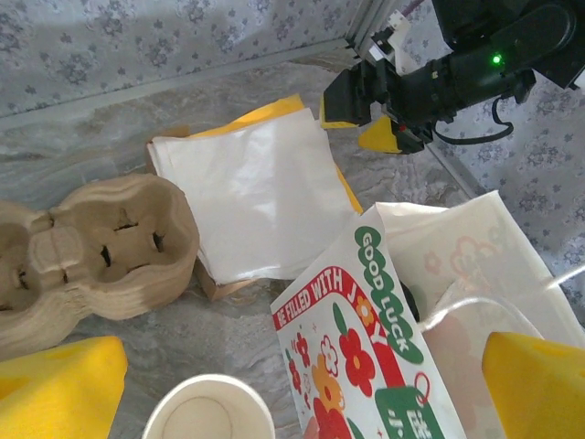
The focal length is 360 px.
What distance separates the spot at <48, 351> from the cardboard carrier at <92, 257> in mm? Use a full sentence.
The segment joining the spot at <48, 351> and the cardboard carrier at <92, 257> has a length of 243mm.

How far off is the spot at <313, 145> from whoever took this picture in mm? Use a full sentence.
The depth at the spot at <313, 145> is 486mm.

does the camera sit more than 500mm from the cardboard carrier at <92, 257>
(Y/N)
N

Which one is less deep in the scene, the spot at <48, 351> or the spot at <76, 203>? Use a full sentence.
From the camera's viewpoint, the closer of the spot at <48, 351> and the spot at <76, 203> is the spot at <48, 351>.

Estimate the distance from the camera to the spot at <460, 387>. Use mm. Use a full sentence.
The depth at the spot at <460, 387> is 323mm.

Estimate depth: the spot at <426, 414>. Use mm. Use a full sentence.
The spot at <426, 414> sits 192mm from the camera.

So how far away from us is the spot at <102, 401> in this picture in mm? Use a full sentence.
Relative to the camera, the spot at <102, 401> sits at a depth of 85mm.

